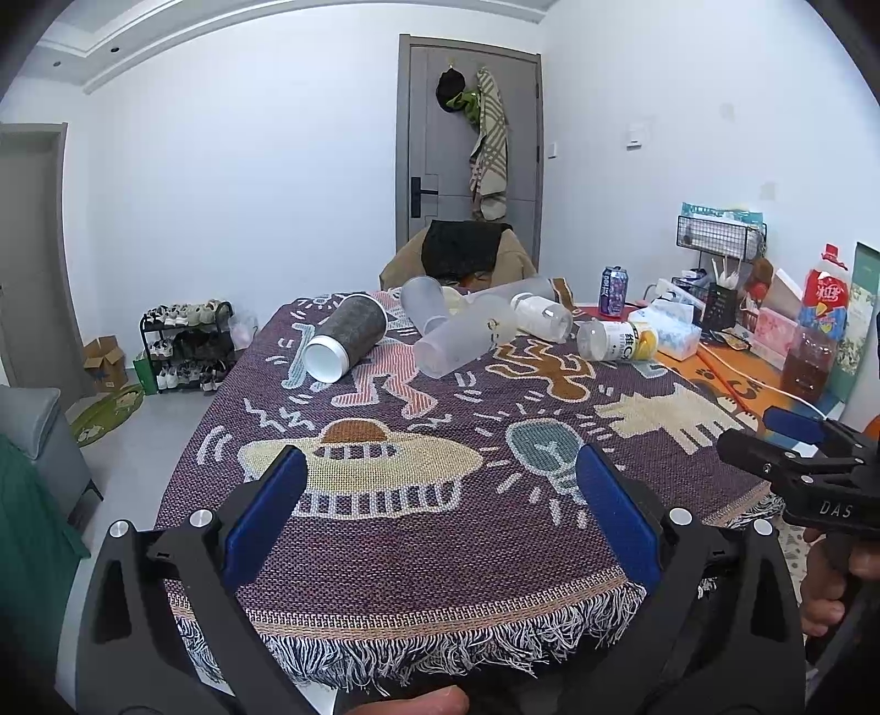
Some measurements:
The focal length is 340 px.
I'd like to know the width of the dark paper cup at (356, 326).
Roughly 0.070 meters.
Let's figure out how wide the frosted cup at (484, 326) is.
Roughly 0.068 meters.
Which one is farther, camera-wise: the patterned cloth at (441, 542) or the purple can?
The purple can.
